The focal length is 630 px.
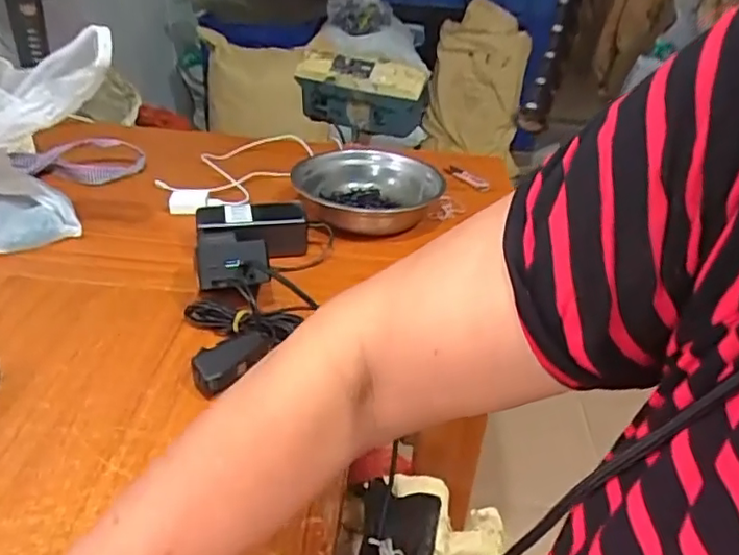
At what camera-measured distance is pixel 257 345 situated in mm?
567

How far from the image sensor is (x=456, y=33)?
2389 mm

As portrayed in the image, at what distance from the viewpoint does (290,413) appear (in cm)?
29.9

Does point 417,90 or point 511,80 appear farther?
point 511,80

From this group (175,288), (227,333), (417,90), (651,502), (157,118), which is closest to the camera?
(651,502)

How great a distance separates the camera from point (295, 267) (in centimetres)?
72.8

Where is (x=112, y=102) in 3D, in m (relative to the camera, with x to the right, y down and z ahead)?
(-0.542, -0.367, 1.314)

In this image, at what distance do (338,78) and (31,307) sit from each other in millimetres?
744

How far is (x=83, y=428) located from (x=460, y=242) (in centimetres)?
38.2

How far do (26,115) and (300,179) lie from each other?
345 millimetres

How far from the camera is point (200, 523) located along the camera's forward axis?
290 millimetres

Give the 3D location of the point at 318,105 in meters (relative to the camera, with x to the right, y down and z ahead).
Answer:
(-0.101, -0.338, 1.239)

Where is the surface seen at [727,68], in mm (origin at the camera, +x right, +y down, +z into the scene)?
(112, -66, 199)

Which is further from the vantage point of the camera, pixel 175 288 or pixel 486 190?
pixel 486 190

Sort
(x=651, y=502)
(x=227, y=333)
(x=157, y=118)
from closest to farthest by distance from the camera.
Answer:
(x=651, y=502) < (x=227, y=333) < (x=157, y=118)

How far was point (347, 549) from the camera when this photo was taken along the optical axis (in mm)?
776

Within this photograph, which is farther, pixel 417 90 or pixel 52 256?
pixel 417 90

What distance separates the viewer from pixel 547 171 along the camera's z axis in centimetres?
24.6

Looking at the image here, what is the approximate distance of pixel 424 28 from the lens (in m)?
2.428

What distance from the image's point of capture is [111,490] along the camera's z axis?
46.4 cm

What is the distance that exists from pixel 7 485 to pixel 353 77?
3.034ft

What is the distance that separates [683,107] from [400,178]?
682mm

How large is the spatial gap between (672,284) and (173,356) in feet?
1.570
